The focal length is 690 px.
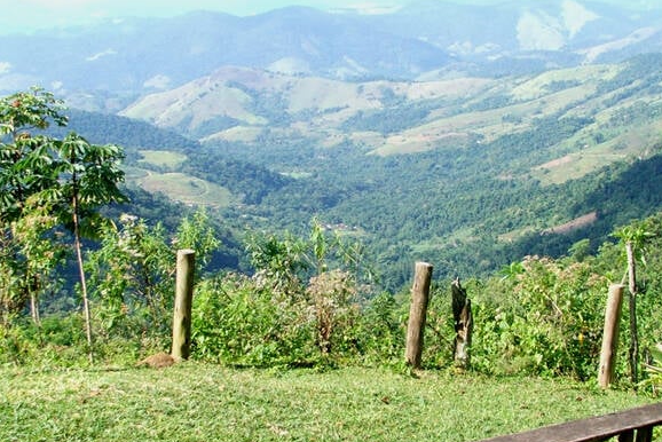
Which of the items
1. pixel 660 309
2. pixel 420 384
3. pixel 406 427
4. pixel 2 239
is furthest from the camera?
pixel 660 309

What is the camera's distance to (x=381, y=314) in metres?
9.95

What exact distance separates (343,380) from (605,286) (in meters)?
4.19

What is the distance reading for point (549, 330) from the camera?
851 cm

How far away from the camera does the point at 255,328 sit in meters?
8.58

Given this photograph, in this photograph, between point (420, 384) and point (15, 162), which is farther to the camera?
point (15, 162)

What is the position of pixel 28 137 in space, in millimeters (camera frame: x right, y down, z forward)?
(-3750, -1034, 8953)

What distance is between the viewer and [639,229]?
29.1 ft

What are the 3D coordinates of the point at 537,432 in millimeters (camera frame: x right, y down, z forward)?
(1153, 1179, 3783)

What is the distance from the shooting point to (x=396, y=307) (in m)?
12.0

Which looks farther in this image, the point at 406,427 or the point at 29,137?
the point at 29,137

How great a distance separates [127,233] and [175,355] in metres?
1.88

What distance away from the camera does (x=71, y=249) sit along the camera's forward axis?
922 centimetres

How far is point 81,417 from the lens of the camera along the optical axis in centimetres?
557

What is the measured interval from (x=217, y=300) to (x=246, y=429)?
3.55 metres

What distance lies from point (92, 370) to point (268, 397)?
2.05m

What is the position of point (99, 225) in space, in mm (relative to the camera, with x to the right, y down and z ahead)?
(-2879, 50, 8919)

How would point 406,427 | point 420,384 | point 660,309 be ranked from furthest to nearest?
point 660,309 → point 420,384 → point 406,427

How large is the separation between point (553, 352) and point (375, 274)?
294 cm

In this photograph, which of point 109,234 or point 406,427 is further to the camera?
point 109,234

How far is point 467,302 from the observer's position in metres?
8.40

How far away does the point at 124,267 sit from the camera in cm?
897

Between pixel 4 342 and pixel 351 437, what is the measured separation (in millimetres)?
4792
